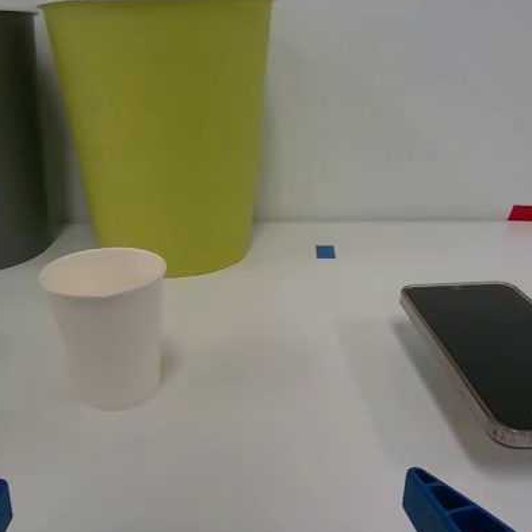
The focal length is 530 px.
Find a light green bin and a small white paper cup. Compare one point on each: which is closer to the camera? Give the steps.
Light green bin: pixel (169, 133), depth ≈ 43.4 cm
Small white paper cup: pixel (108, 328), depth ≈ 28.8 cm
Compare the depths: 28.8 < 43.4
Closer to the camera: small white paper cup
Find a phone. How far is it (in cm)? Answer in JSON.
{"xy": [479, 348], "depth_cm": 30.1}
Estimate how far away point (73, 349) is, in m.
0.304
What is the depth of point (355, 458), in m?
0.281
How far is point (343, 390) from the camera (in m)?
0.334
